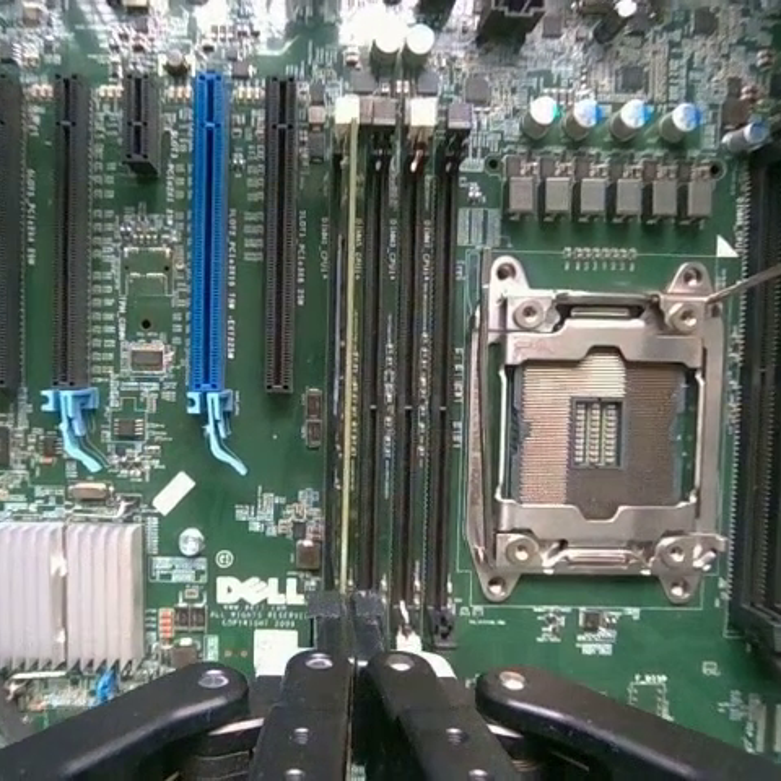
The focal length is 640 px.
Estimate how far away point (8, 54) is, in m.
0.19
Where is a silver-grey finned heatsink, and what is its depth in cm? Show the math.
Location: (62, 594)
Edges: (63, 523), (63, 664)
Apparent span = 664 − 523 = 141 px
Real span ≈ 4.2 cm
Depth = focal length × real span / apparent span = 640 × 4.2 / 141 = 19.1 cm
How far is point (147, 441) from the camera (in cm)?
19.4
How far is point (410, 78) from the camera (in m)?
0.19
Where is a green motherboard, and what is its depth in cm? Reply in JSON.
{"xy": [160, 244], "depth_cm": 19.2}
